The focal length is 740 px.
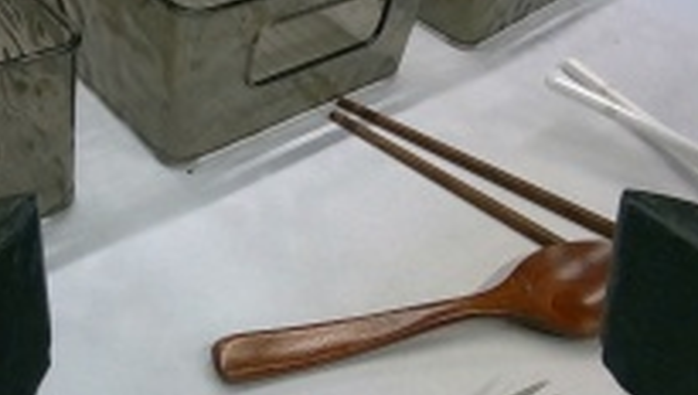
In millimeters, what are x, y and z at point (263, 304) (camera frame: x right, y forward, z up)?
(-31, 267, -39)

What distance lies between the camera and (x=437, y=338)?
27.5 cm

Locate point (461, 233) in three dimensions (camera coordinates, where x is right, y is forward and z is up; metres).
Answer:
(0.046, 0.319, -0.015)

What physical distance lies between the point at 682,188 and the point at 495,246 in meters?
0.121

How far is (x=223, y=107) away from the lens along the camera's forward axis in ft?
0.985

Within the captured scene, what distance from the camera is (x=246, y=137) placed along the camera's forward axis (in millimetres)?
329

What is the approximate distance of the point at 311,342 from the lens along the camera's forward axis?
0.253 metres

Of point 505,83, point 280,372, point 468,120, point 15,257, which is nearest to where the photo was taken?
point 15,257

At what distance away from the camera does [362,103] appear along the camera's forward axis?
1.210ft

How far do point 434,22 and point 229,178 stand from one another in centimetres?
18.3

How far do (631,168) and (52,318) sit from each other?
284 mm

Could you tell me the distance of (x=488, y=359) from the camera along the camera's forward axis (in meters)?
0.274

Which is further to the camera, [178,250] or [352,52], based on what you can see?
[352,52]

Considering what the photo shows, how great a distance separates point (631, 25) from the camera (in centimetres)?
49.8

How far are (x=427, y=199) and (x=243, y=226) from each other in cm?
8.5

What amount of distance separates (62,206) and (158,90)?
0.058 metres

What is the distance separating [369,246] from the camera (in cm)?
30.1

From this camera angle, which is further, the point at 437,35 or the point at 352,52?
the point at 437,35

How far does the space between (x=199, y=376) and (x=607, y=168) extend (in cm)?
23.5

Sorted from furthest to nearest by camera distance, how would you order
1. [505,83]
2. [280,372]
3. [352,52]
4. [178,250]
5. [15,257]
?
1. [505,83]
2. [352,52]
3. [178,250]
4. [280,372]
5. [15,257]

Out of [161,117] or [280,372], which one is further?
[161,117]

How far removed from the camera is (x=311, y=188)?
1.038 ft

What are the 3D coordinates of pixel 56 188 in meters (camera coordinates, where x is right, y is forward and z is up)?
(-0.108, 0.262, 0.003)
